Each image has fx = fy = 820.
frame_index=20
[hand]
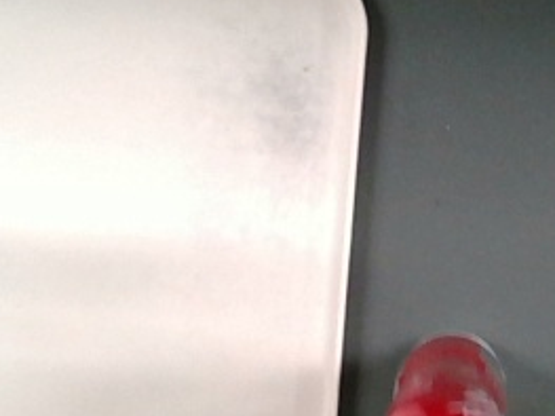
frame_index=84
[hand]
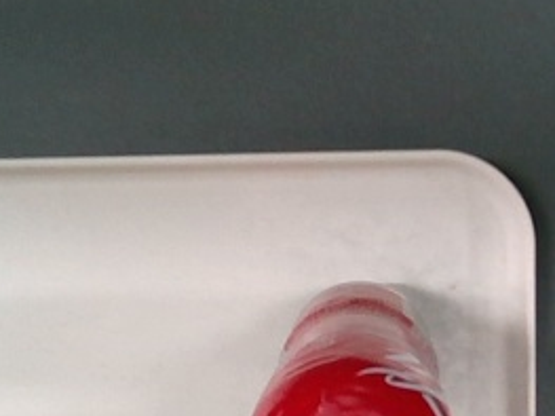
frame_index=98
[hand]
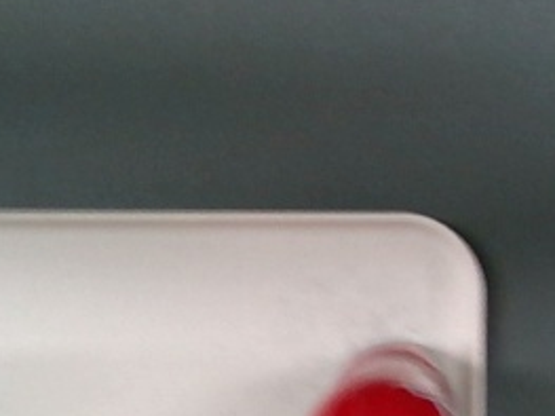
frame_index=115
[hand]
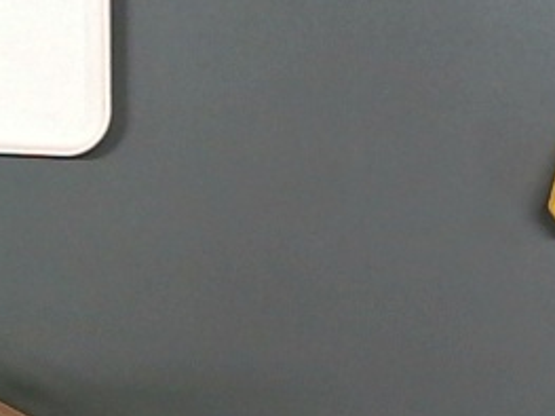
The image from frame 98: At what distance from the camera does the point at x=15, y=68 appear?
388mm

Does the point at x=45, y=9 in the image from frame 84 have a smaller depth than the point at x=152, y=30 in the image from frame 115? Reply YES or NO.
YES

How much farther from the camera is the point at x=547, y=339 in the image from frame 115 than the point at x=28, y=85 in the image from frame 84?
254mm

